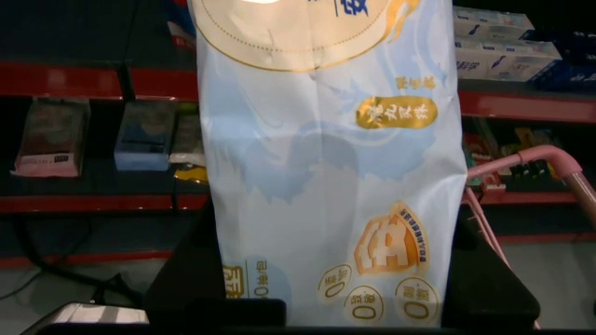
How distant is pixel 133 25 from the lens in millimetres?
406

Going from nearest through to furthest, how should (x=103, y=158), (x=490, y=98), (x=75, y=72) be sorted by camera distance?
(x=75, y=72)
(x=490, y=98)
(x=103, y=158)

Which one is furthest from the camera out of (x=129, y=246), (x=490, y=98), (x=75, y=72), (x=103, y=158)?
(x=129, y=246)

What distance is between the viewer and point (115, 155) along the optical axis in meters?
0.704

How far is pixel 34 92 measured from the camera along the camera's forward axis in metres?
0.371

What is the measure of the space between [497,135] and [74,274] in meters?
1.509

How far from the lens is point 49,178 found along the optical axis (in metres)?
0.681

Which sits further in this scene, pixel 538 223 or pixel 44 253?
pixel 538 223

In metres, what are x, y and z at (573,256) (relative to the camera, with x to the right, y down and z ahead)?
(1.241, 0.409, 1.370)

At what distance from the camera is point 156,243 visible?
103.5 centimetres

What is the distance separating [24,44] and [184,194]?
0.432 meters

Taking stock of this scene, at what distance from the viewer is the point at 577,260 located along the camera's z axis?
4.487ft

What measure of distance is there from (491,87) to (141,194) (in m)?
0.751

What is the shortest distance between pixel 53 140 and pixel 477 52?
2.846ft

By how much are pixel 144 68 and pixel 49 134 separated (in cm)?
49.5

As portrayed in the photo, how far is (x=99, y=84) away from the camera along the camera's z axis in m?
0.376

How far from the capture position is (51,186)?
675 millimetres

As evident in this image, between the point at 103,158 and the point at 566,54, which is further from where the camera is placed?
the point at 103,158

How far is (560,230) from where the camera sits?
1321 millimetres

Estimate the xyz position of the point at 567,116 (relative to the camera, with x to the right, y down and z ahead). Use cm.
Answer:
(47.7, -8.8, 53.7)

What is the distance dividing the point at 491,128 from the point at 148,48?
1.065 meters

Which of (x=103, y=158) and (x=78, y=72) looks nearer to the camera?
(x=78, y=72)

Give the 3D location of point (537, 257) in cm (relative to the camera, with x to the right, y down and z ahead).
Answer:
(106.6, 40.7, 134.7)
